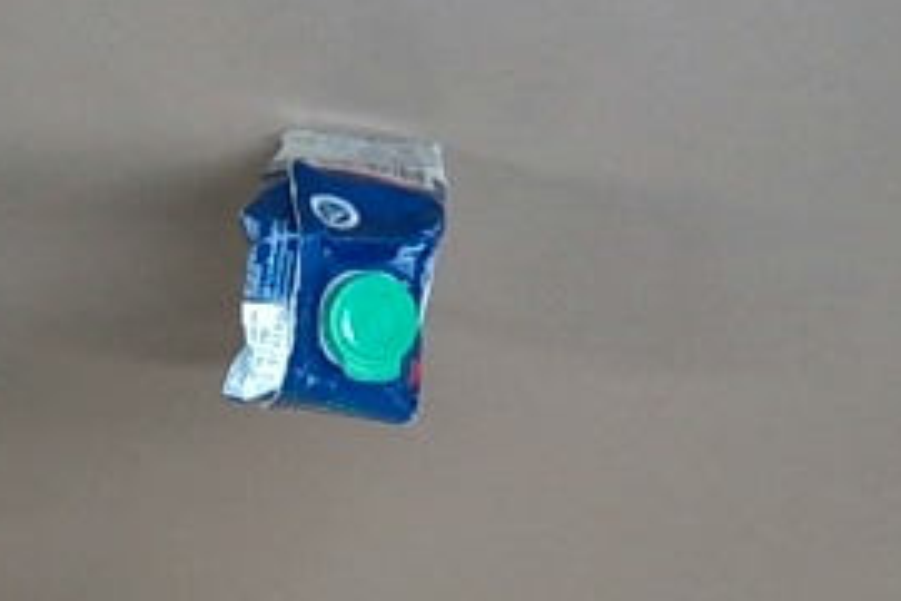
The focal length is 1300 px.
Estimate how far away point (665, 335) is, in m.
0.634
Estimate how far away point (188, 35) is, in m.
0.601
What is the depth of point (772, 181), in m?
0.622
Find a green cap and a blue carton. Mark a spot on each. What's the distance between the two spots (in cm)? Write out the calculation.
Green cap: pixel (368, 312), depth ~ 42.0 cm
Blue carton: pixel (348, 218), depth ~ 43.5 cm
Offset across the image ~ 3.1 cm
Depth offset = 43.5 - 42.0 = 1.5 cm
Total distance = sqrt(offset across the image**2 + depth offset**2) = sqrt(3.1**2 + 1.5**2) = 3.4 cm
